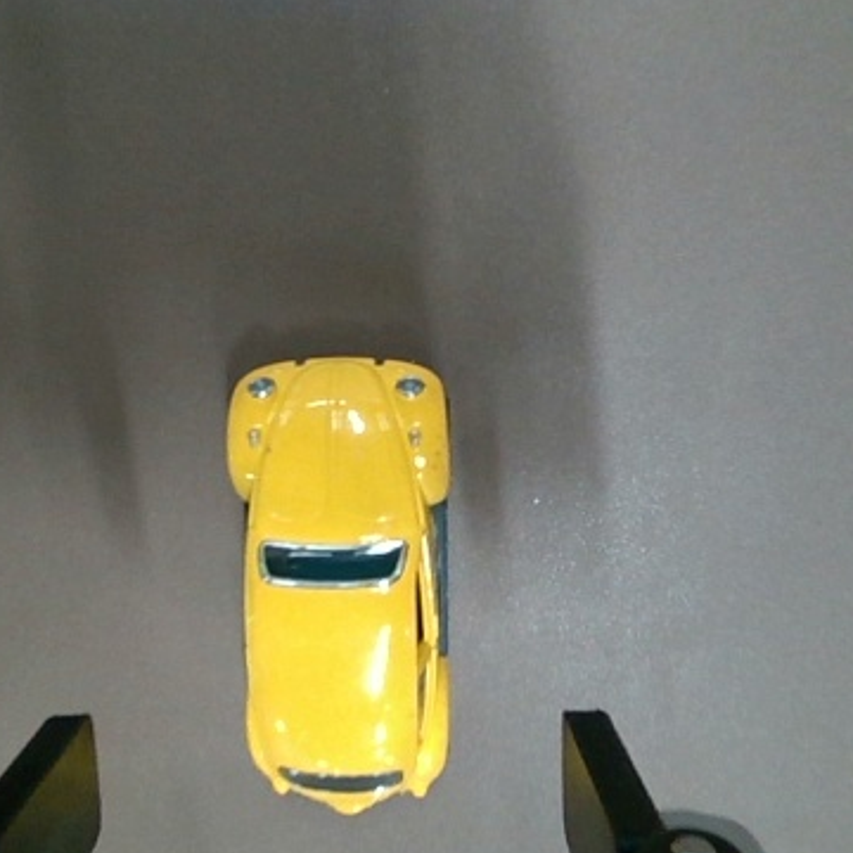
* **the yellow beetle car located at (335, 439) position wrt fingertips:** Right: 0.1 centimetres, up: 5.2 centimetres, forward: 0.8 centimetres.
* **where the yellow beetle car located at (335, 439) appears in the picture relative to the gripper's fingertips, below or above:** Above.
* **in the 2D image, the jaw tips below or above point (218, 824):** Above.
